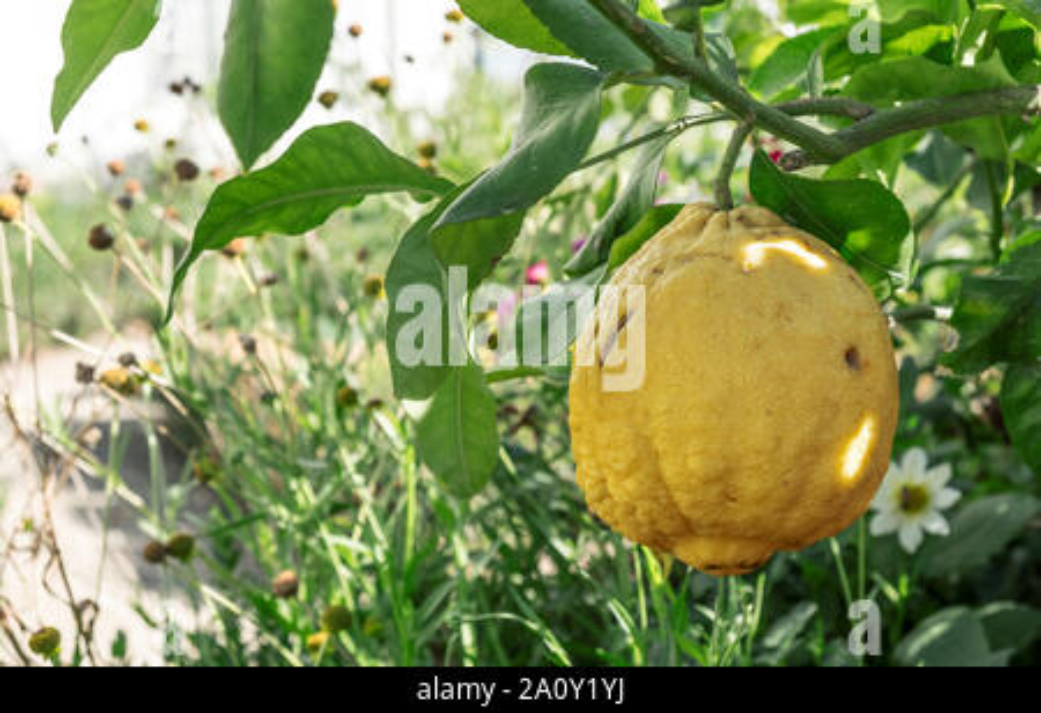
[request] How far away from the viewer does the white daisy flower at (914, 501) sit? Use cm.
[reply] 83.9 cm
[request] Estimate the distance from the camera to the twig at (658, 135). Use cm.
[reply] 48.1 cm
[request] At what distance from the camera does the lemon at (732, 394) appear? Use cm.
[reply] 42.1 cm
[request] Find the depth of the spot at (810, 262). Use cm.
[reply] 43.8 cm
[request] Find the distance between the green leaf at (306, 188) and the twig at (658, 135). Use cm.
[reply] 10.0 cm
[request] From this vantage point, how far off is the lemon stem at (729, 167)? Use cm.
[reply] 46.2 cm
